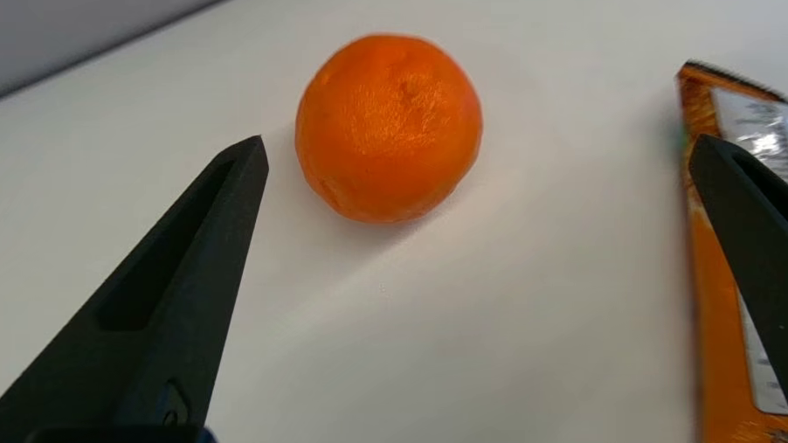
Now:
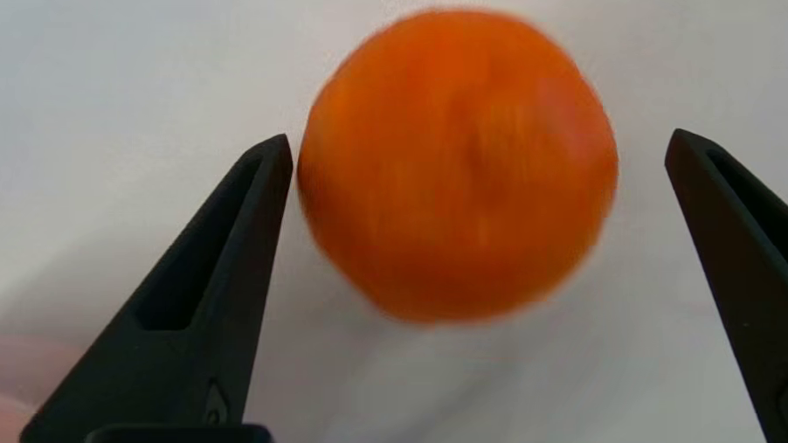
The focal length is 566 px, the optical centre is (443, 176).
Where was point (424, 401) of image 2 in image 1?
out of view
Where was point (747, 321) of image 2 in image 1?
on the gripper
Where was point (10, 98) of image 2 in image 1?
out of view
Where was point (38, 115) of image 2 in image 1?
out of view
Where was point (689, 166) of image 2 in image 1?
on the gripper
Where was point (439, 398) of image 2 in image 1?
out of view
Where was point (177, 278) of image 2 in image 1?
on the gripper
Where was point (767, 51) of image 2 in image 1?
out of view
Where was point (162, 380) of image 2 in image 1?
on the gripper
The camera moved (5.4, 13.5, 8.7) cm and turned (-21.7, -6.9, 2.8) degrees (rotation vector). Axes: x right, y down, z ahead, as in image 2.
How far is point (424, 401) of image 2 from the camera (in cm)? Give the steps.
Match in image 1: out of view, so can't triangulate
Depth by eye ~ 18.5 cm
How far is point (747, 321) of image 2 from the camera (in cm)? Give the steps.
Match in image 1: it moves with the camera, so can't triangulate
Depth by eye ~ 9.1 cm
